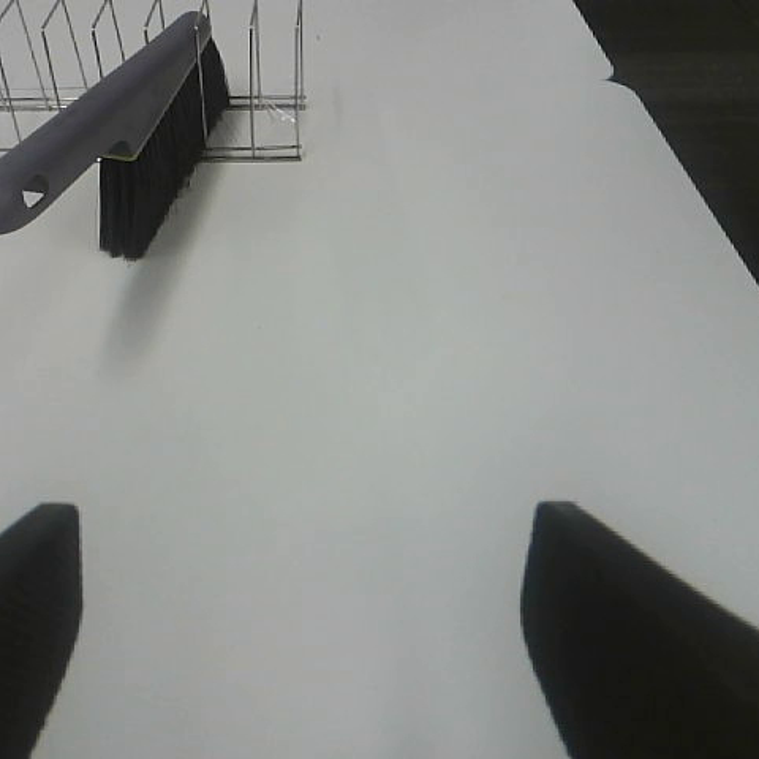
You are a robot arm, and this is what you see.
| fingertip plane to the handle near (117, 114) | 39 centimeters |
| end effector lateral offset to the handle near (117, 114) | 10 centimeters to the left |
